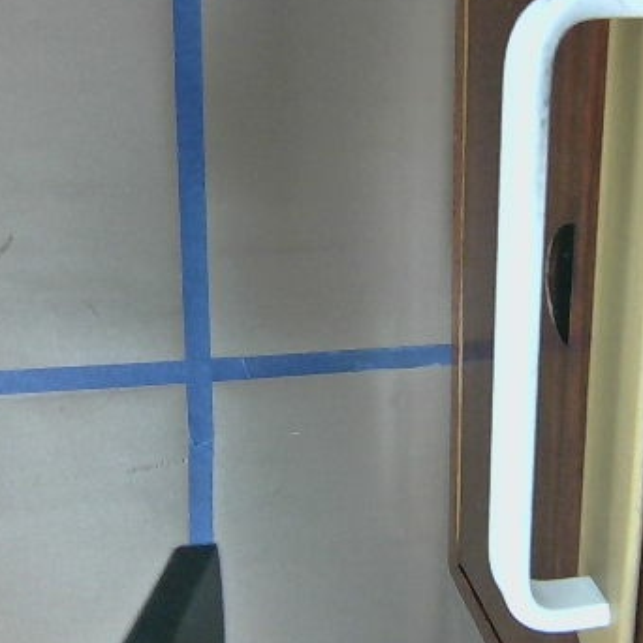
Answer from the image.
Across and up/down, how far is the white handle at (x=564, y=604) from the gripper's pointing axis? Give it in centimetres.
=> right 2.7; down 4.5
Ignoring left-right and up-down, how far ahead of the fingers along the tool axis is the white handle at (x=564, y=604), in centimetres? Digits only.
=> 6.5
